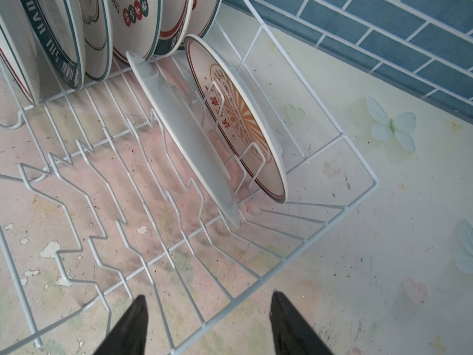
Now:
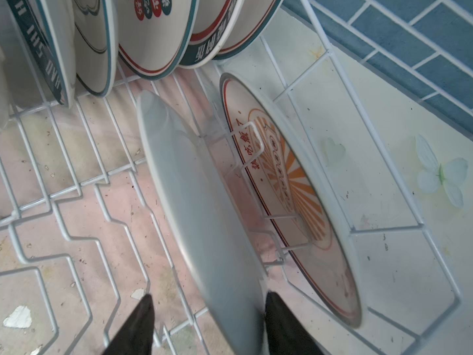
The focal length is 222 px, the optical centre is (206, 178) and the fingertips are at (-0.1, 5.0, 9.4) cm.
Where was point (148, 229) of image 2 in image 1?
[146, 182]
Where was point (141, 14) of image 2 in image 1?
[128, 22]
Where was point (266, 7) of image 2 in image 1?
[213, 4]
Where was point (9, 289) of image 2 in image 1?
[43, 229]
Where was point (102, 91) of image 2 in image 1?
[103, 75]
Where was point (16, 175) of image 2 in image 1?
[44, 146]
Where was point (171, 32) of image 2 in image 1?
[149, 25]
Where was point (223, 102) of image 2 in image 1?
[193, 72]
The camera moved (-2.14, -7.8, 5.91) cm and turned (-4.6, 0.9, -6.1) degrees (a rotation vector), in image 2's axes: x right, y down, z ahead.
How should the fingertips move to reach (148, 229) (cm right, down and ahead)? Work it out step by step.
Same point in image 1: (146, 182)
Lens distortion: small
Corrected for the turn = (146, 182) rotated by (4.6, -0.9, 6.1) degrees = (143, 158)
Shift in y = 158 - 229 = -71 px
Pixels from centre = 158 - 178 = -20 px
Depth = (focal length * move down - pixels from centre * move ahead) / shift = (222 * (-7.8) - (-20) * 5.91) / (-71) = (-1731.6 - (-118.2)) / (-71) = -1613.4 / (-71) = 22.7 cm
Right of the camera ~ -6.0 cm
Down from the camera ~ 4.9 cm
From the fingertips = (right, down, depth) - fingertips = (-6.0, 4.9, 22.7) - (-0.1, 5.0, 9.4) = (-5.9, -0.1, 13.3) cm
Is that point where the fingertips would close? no
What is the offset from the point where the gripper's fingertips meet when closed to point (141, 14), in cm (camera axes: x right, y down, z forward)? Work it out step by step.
Same point in image 1: (128, 22)
Lens distortion: small, but non-square pixels can throw off triangulation
Estimated depth ~ 19.6 cm
Right of the camera ~ -5.9 cm
Down from the camera ~ -13.6 cm
From the fingertips = (right, down, depth) - fingertips = (-5.9, -13.6, 19.6) - (-0.1, 5.0, 9.4) = (-5.8, -18.6, 10.2) cm
Is that point where the fingertips would close? no
